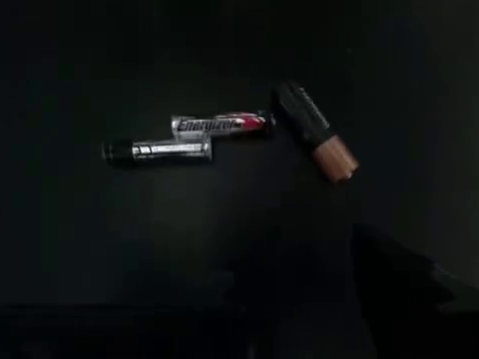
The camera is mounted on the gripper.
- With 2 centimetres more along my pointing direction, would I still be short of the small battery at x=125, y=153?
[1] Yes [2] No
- 1
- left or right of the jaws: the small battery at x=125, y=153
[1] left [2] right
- 1
